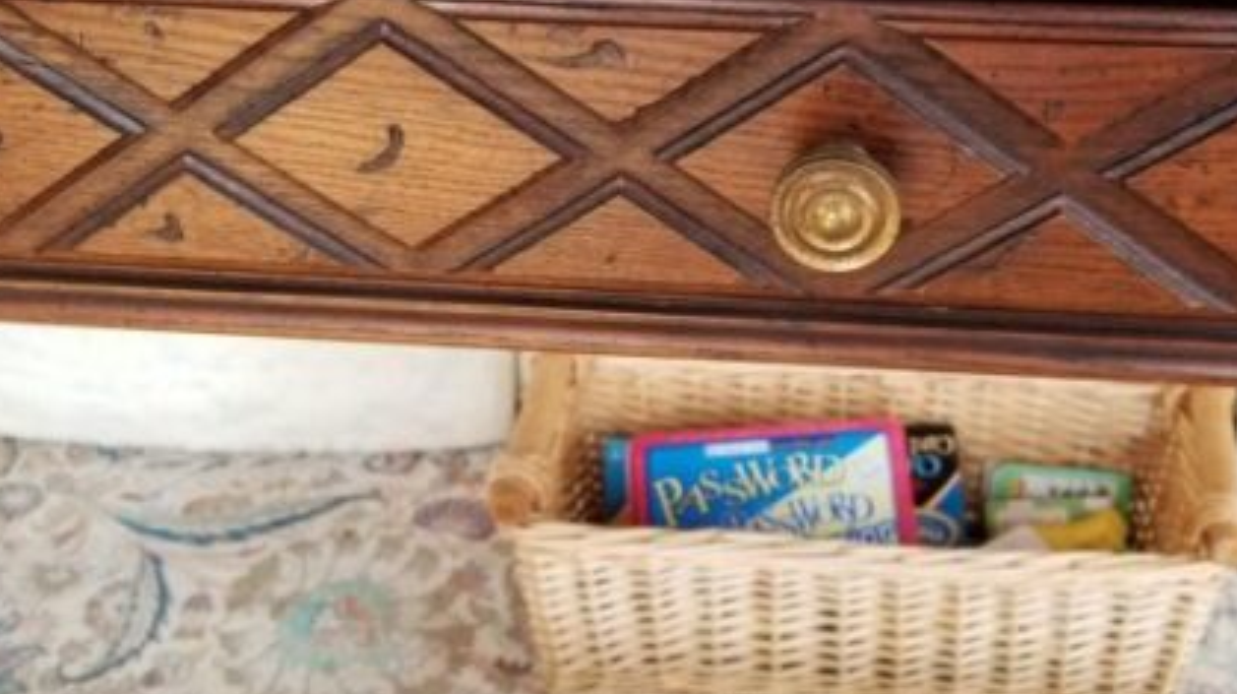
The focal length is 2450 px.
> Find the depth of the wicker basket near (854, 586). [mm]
About 1176mm.
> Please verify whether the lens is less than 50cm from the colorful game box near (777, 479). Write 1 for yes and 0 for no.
0
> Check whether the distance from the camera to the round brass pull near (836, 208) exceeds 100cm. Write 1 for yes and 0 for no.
0
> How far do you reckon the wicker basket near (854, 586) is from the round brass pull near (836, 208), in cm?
About 44cm.
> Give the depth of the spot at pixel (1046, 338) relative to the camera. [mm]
About 811mm.
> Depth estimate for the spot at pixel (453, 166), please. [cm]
About 79cm.
